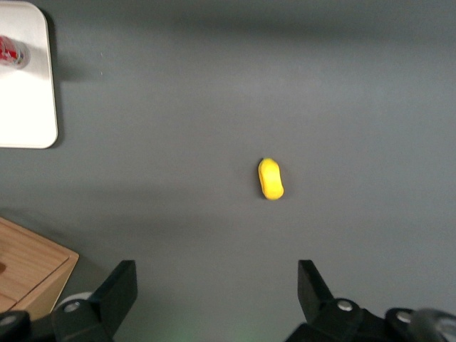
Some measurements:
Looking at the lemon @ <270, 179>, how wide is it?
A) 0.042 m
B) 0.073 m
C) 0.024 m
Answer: A
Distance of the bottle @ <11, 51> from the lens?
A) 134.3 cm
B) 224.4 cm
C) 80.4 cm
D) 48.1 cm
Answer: D
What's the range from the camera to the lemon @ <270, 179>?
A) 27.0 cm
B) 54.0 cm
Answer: B
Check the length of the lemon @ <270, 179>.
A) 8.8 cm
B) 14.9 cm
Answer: A
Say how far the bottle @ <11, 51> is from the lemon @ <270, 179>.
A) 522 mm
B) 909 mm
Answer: A
